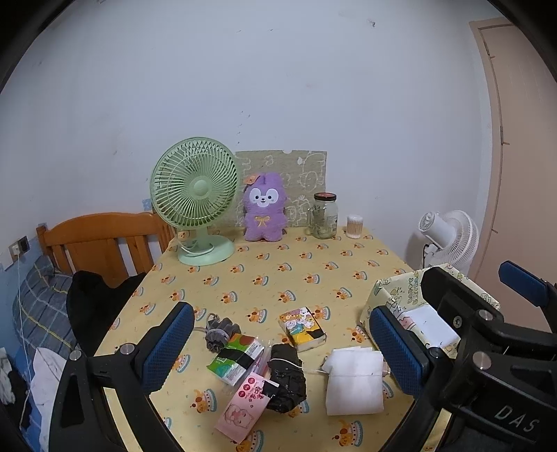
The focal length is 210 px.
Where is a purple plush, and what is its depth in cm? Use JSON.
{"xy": [265, 218], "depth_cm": 65.2}
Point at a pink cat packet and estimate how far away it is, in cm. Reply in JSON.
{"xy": [240, 414], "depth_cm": 18.7}
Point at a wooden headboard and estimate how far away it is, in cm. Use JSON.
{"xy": [99, 242], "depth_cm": 68.1}
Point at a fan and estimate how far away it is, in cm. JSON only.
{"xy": [194, 179], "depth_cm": 41.6}
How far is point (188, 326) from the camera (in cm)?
9.9
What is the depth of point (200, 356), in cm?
28.5
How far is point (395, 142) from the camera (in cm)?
68.9
